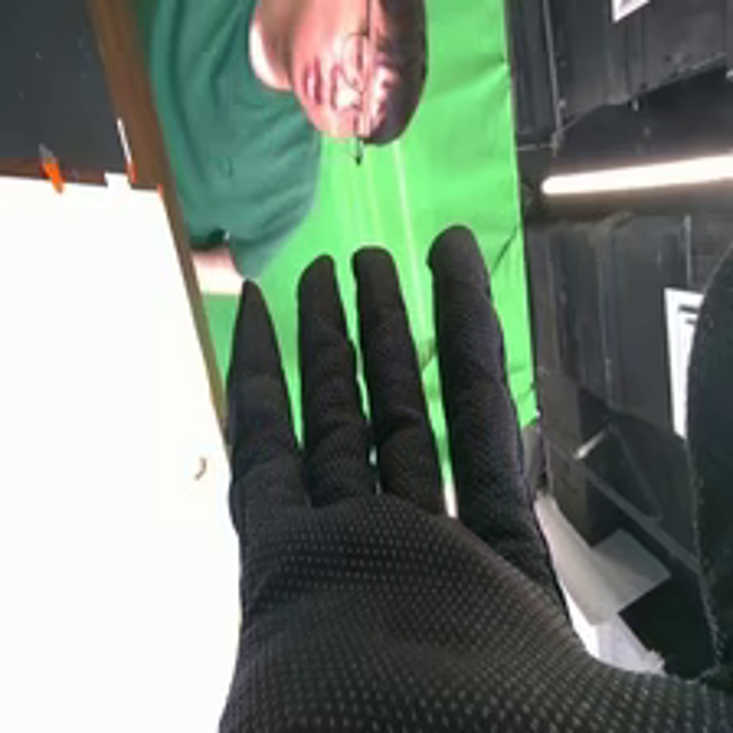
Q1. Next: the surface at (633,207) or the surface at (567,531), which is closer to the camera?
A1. the surface at (633,207)

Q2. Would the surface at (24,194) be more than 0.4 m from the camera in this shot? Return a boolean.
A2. false

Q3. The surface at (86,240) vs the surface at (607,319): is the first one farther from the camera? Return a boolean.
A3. false

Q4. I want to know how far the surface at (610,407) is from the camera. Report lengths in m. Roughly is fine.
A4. 2.4 m

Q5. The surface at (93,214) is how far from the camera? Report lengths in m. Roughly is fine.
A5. 0.3 m

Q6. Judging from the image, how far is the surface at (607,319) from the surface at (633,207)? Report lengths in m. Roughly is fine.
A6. 0.4 m

